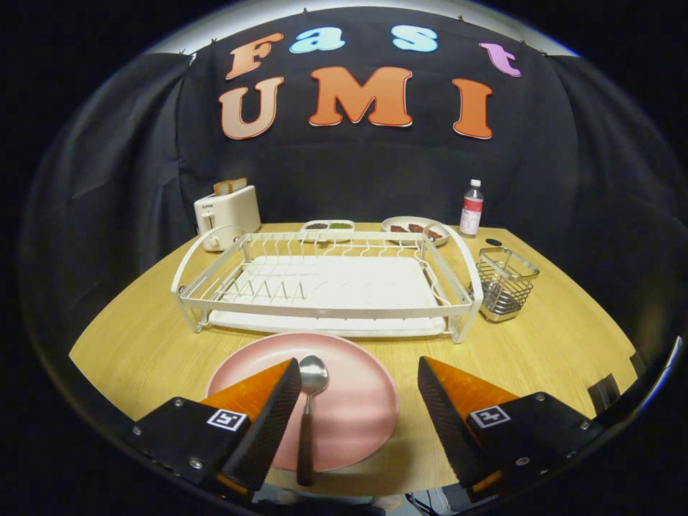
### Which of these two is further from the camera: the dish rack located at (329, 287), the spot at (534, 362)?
the dish rack located at (329, 287)

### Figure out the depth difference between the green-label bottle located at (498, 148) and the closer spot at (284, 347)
green-label bottle not visible

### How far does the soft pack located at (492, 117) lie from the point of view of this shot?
not in the image

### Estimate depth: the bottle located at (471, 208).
about 58.8 cm

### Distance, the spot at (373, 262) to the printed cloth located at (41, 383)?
not in frame

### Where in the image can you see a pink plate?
(350, 401)

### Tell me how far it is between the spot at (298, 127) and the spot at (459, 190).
about 61.0 cm

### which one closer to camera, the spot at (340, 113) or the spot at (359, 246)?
the spot at (359, 246)

